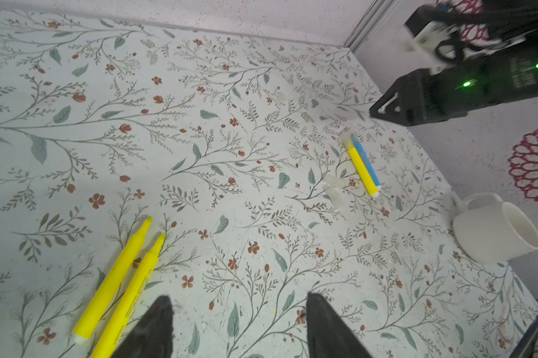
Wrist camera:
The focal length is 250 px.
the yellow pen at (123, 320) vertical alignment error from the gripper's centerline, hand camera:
5.2 in down
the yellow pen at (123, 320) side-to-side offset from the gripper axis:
4.4 in left
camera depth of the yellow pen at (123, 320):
9.0 in
